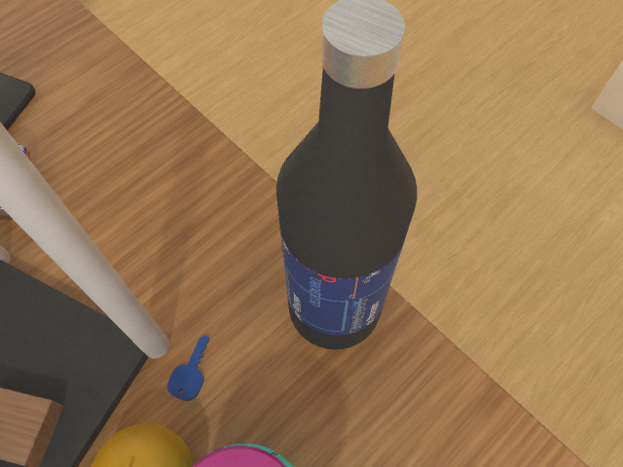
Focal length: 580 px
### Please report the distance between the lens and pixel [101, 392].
43.8 cm

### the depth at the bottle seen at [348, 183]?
27.1 cm

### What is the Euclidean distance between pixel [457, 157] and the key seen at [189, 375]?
115.9 cm

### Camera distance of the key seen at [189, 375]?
45.2 cm

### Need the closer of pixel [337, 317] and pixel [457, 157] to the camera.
Pixel [337, 317]

